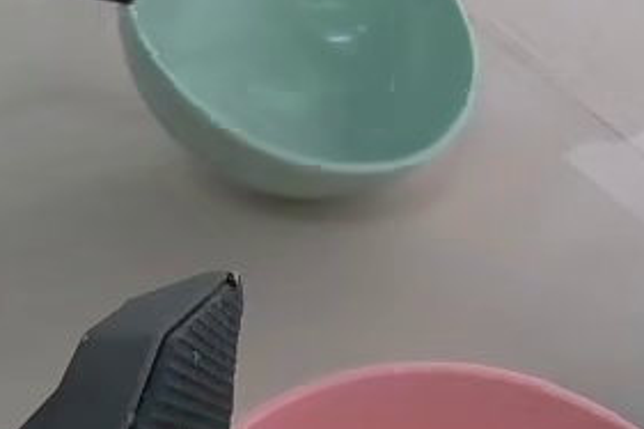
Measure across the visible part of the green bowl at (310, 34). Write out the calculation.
Real span ≈ 12.8 cm
Edges: (122, 40), (471, 30)
Apparent span = √((471 − 122)² + (40 − 30)²) = 349 px
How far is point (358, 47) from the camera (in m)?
0.372
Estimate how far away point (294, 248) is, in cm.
31.6
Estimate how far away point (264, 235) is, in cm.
31.8
